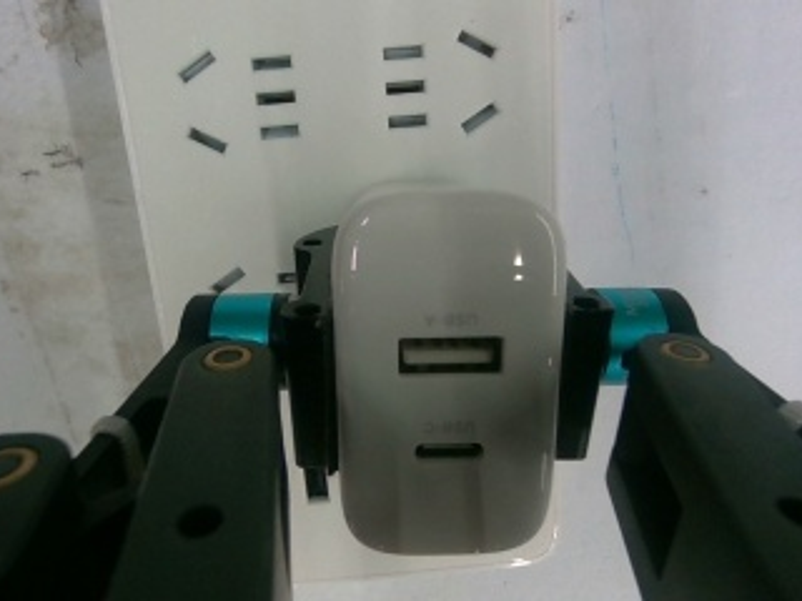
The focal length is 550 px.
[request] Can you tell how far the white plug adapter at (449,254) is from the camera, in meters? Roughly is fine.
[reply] 0.08 meters
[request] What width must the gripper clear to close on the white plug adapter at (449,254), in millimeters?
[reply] 34 millimeters
